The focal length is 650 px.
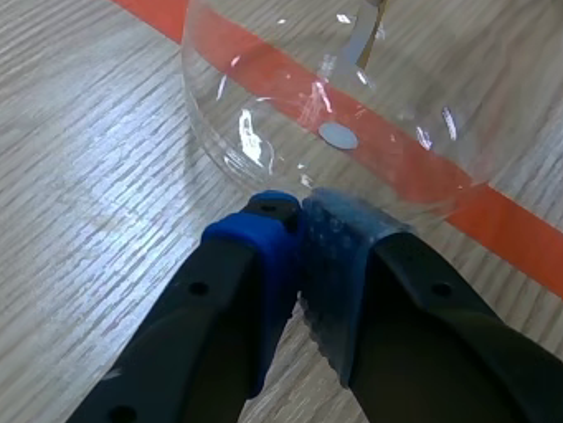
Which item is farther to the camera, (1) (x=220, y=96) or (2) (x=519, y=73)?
(2) (x=519, y=73)

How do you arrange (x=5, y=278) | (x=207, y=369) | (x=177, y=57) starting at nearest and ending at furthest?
(x=207, y=369), (x=5, y=278), (x=177, y=57)

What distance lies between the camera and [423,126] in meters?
0.198

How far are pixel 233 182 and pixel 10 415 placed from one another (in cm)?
8.1

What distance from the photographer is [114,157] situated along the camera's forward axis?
18.2cm

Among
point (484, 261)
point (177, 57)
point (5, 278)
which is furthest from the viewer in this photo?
point (177, 57)

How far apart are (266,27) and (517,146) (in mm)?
88

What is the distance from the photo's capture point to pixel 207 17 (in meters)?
0.211

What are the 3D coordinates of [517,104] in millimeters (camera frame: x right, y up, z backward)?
(77, 35, -216)

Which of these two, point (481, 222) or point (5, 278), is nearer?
point (5, 278)

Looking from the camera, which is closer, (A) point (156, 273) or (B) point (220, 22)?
(A) point (156, 273)

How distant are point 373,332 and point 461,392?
0.084ft

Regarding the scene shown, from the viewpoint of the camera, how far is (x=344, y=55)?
0.683 ft

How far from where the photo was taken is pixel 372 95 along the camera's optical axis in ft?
0.660

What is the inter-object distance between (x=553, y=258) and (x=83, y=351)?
5.06 inches

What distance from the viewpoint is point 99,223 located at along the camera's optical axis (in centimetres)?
17.0

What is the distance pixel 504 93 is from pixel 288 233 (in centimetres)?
13.0

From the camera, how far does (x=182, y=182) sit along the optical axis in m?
0.181

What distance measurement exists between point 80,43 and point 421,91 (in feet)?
0.360

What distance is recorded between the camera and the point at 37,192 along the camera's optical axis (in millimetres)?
173

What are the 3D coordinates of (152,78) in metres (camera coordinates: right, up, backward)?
(-0.040, 0.041, -0.200)

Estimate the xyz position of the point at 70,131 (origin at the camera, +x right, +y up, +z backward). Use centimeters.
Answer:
(-6.1, 2.3, -18.5)

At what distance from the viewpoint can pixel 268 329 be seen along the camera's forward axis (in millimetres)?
116
